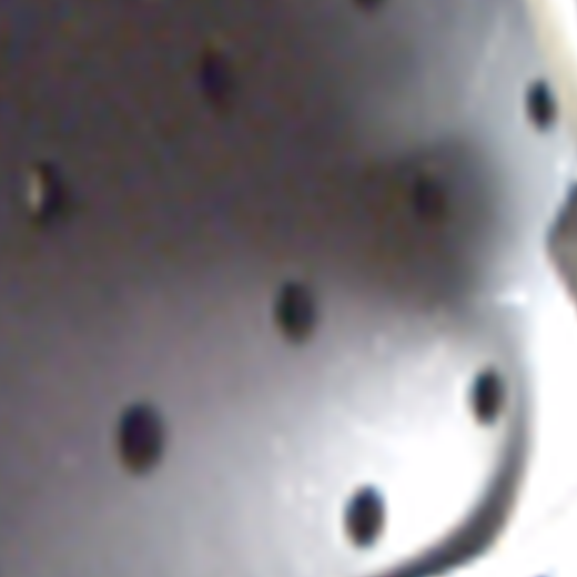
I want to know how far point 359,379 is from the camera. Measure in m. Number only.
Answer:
0.144
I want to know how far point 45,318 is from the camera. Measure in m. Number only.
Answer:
0.121
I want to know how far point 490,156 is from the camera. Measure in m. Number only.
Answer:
0.155
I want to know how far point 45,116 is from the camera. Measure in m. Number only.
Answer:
0.120
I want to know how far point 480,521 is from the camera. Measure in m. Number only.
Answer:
0.156
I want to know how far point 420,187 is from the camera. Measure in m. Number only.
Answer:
0.155
